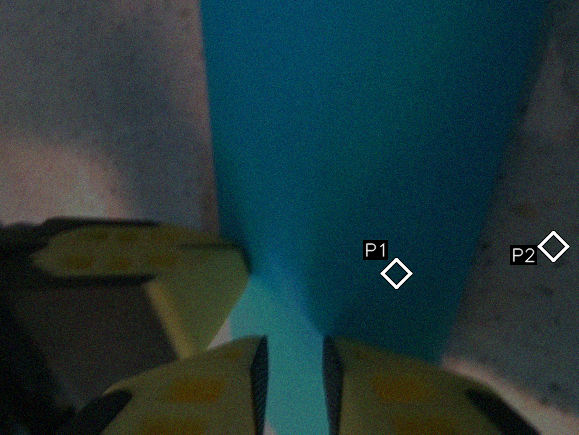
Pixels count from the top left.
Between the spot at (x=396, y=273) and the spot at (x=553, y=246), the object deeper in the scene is the spot at (x=396, y=273).
